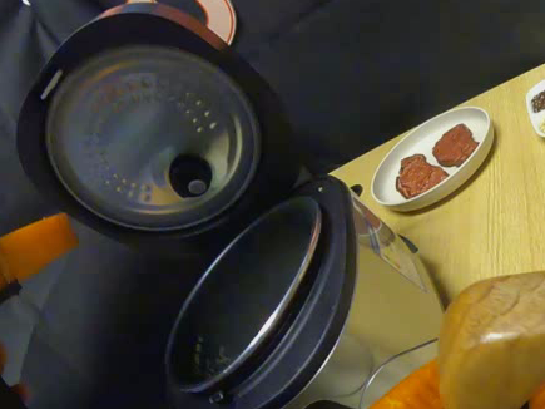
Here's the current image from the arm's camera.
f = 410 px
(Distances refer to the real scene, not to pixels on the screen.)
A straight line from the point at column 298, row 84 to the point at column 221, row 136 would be 46.0 centimeters long.
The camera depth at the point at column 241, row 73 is 30.8 centimeters.
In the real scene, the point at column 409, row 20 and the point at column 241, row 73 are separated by 42.2 centimeters, point to point.
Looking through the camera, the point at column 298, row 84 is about 76.2 centimeters away.
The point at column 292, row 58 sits 72.2 centimeters from the camera.
